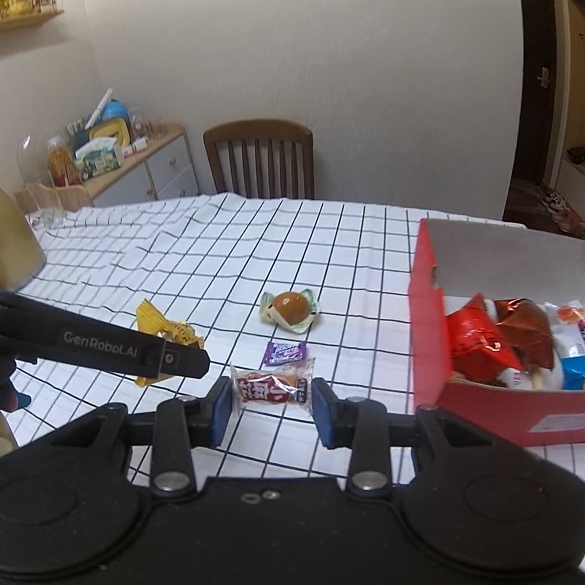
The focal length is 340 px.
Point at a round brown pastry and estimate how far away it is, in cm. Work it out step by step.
Location: (290, 305)
Edge pixels: (281, 293), (304, 319)
Span in pixels = sqrt((304 - 281)^2 + (319 - 293)^2) = 35 px
Actual span ≈ 3.8 cm
Depth = focal length * actual span / span in pixels = 340 * 3.8 / 35 = 36.9 cm
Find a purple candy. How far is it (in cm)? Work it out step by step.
Location: (280, 352)
Edge pixels: (265, 353), (306, 353)
Span in pixels = 306 - 265 = 41 px
Actual span ≈ 4.3 cm
Depth = focal length * actual span / span in pixels = 340 * 4.3 / 41 = 35.7 cm
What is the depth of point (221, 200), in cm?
60.8
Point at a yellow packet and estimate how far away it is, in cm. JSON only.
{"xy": [150, 321], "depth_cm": 18.1}
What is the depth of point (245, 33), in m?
0.845
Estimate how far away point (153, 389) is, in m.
0.332
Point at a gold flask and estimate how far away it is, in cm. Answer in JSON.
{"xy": [8, 250], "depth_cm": 48.7}
